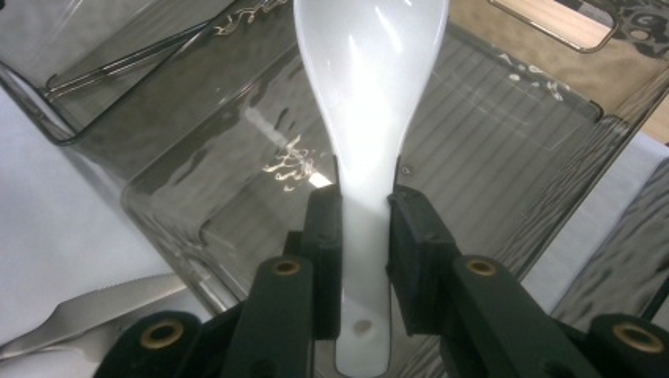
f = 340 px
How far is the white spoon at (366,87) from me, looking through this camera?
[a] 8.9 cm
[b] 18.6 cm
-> [a]
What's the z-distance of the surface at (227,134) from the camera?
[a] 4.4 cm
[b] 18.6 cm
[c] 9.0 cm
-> [b]
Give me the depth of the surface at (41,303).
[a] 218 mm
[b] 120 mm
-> [a]
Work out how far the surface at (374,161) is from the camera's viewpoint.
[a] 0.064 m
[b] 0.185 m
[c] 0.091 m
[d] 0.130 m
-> [c]
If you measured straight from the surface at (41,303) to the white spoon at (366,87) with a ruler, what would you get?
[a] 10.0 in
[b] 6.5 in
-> [a]
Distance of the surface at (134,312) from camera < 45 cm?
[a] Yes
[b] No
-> [a]
